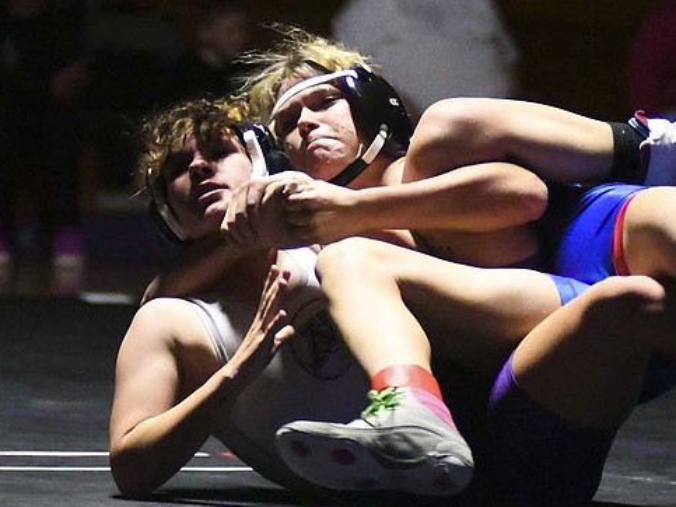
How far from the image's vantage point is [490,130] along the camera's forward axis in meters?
6.43

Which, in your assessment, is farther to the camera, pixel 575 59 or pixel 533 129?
pixel 575 59

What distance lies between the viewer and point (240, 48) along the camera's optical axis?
17472mm

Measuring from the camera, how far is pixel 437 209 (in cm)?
635

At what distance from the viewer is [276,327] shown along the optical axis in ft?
20.2

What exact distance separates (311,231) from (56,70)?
11336 millimetres

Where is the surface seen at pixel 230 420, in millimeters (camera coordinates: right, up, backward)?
(-144, -223, -6747)

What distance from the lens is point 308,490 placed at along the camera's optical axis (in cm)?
683

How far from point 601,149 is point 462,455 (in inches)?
42.0

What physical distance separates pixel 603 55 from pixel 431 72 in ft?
11.6

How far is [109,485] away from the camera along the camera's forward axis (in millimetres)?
7029

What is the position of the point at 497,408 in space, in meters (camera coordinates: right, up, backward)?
(0.20, -0.20, -6.46)

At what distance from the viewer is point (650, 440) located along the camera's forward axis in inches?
345

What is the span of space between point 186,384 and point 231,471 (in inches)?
37.6

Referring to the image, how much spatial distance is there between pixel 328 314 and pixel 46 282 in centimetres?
923

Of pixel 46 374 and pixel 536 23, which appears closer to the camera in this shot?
pixel 46 374

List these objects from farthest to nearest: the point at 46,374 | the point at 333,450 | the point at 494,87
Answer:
the point at 494,87
the point at 46,374
the point at 333,450

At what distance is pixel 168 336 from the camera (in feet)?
21.7

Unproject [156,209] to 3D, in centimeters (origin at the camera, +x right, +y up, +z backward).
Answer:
(-24, 6, -676)

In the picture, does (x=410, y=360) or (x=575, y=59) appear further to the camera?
(x=575, y=59)

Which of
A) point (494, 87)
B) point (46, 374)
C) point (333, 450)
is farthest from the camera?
point (494, 87)

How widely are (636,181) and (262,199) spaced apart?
731mm

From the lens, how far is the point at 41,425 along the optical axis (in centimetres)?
865
